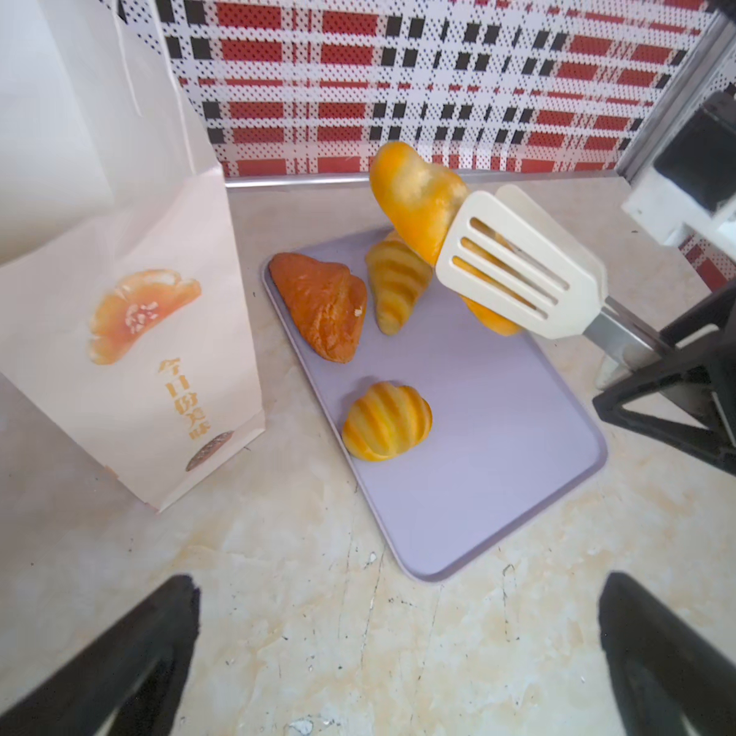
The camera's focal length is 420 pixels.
Operator: So how far away from us is the lilac tray seen at (514, 446) in this picture? No need to be exact.
Robot: 0.44 m.
Operator: My fingers vs the lilac tray seen at (514, 446): how far apart, left to right? No need to be exact.
Robot: 0.13 m right.
Operator: I need to point straight at the cream paper bag seen at (11, 162). How much left/right, how much up/down? No need to be exact.
Robot: 0.27 m left, 0.08 m up.
Operator: Suppose you drive the end effector forward by 0.6 m. Would you still come up short of the cream paper bag seen at (11, 162)? Return a boolean.
Robot: False
